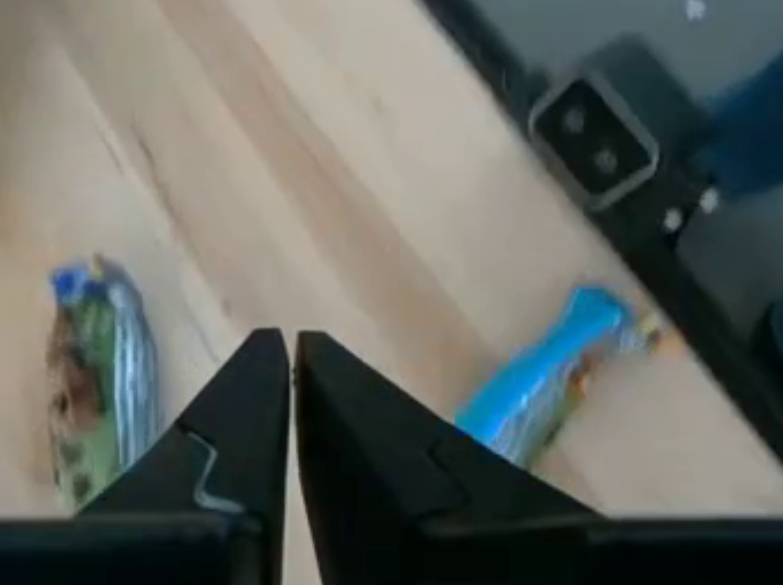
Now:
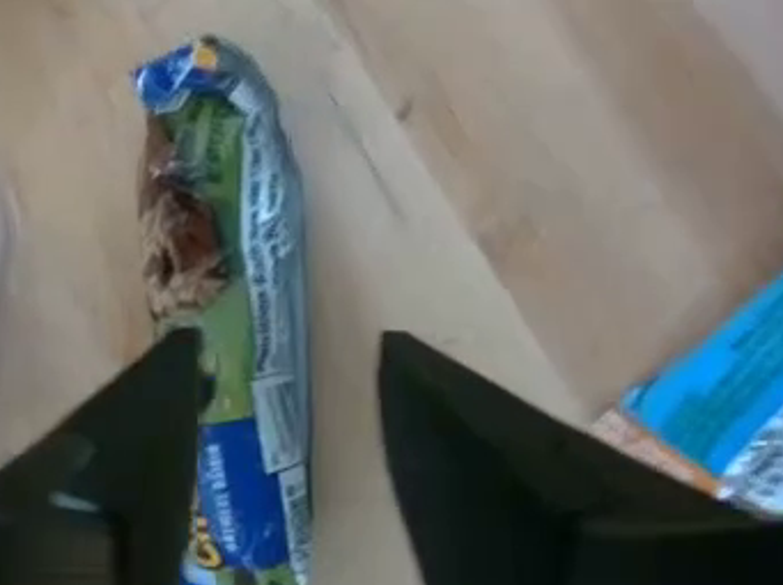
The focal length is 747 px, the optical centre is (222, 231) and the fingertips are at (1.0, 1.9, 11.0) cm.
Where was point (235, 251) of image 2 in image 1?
[109, 395]
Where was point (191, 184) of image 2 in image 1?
[82, 351]
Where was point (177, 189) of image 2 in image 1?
[73, 354]
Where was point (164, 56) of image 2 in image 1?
[70, 267]
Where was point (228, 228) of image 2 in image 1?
[105, 380]
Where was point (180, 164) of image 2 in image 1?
[75, 338]
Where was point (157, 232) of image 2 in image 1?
[59, 381]
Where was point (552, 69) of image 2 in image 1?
[323, 282]
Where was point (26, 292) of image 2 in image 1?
out of view
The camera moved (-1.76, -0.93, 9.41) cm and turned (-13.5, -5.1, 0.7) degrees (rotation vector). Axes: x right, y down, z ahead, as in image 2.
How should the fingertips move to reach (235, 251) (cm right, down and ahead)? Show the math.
Match in image 1: (109, 395)
Lens distortion: small
Corrected for the turn = (109, 395) rotated by (13.5, 5.1, -0.7) degrees = (179, 217)
Parallax in x = 179 - 235 = -56 px
Pixels from centre = 179 - 222 = -43 px
Depth = (focal length * move right - pixels from centre * move ahead) / parallax = (747 * (-1.76) - (-43) * 9.41) / (-56) = (-1314.72 - (-404.63)) / (-56) = -910.09 / (-56) = 16.3 cm
Right of the camera = (x - centre x) * depth / focal length = (235 - 222) * 16.3 / 747 = 0.3 cm
Down from the camera = (y - centre y) * depth / focal length = (251 - 231) * 16.3 / 747 = 0.4 cm
Offset = (right, down, depth) - fingertips = (0.3, 0.4, 16.3) - (1.0, 1.9, 11.0) = (-0.7, -1.5, 5.3) cm
If I closed now, would that point be between the fingertips? no
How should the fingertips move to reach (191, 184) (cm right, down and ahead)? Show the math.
Match in image 1: (82, 351)
Lens distortion: small
Corrected for the turn = (82, 351) rotated by (13.5, 5.1, -0.7) degrees = (152, 175)
Parallax in x = 152 - 191 = -39 px
Pixels from centre = 152 - 222 = -70 px
Depth = (focal length * move right - pixels from centre * move ahead) / parallax = (747 * (-1.76) - (-70) * 9.41) / (-39) = (-1314.72 - (-658.7)) / (-39) = -656.02 / (-39) = 16.8 cm
Right of the camera = (x - centre x) * depth / focal length = (191 - 222) * 16.8 / 747 = -0.7 cm
Down from the camera = (y - centre y) * depth / focal length = (184 - 231) * 16.8 / 747 = -1.1 cm
Offset = (right, down, depth) - fingertips = (-0.7, -1.1, 16.8) - (1.0, 1.9, 11.0) = (-1.7, -3.0, 5.8) cm
If I closed now, would that point be between the fingertips? no
